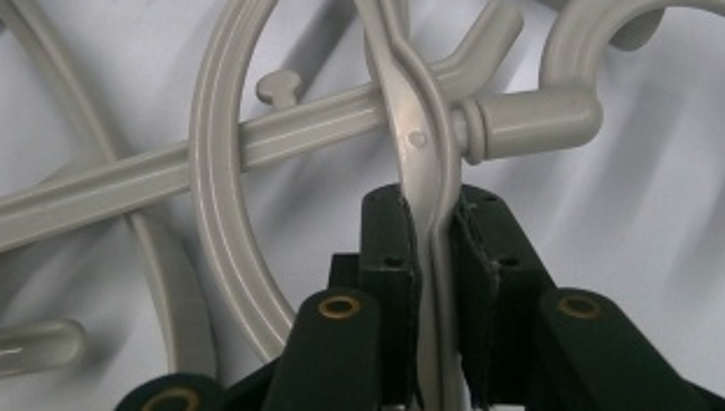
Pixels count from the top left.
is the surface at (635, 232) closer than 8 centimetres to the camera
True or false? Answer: False.
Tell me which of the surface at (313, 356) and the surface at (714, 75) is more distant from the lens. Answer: The surface at (714, 75), it's more distant.
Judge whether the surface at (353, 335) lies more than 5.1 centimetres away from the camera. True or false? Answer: True.
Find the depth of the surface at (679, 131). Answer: 13.4 centimetres, roughly.
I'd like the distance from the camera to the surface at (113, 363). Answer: It's 12.1 centimetres away.
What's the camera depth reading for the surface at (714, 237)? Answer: About 12.9 centimetres.
